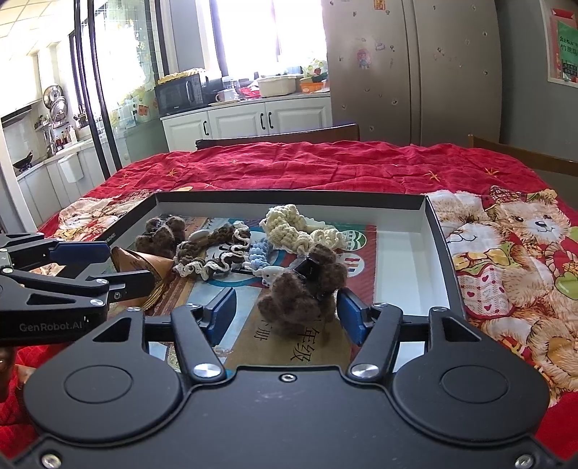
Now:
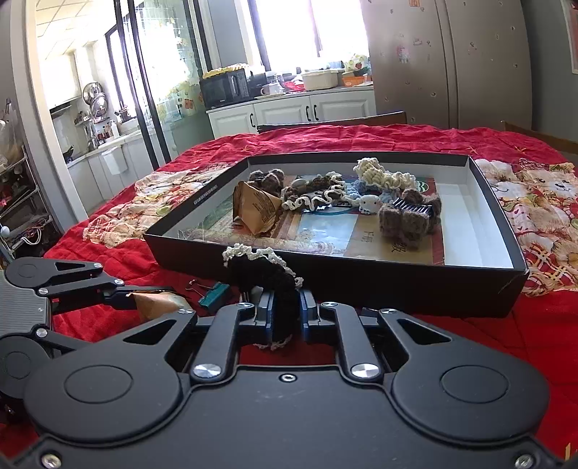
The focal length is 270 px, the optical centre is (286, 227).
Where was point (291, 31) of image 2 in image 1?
[251, 35]
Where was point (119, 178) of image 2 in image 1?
[75, 186]
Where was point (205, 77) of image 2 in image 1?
[160, 82]
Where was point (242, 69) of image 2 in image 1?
[197, 75]
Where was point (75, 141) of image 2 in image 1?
[35, 146]
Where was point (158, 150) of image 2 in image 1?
[109, 160]
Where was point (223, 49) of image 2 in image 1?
[181, 53]
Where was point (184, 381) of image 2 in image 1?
on the gripper
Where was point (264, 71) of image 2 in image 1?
[221, 76]
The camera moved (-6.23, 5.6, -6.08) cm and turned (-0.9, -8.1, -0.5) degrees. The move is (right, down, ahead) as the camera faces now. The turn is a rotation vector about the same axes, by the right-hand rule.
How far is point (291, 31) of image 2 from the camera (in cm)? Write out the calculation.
Match in image 1: (251, 35)
Lens distortion: too large to triangulate
Depth by eye ≈ 184.0 cm
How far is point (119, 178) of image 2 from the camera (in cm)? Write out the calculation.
Match in image 1: (75, 186)
Lens distortion: too large to triangulate
Depth by eye ≈ 268.1 cm
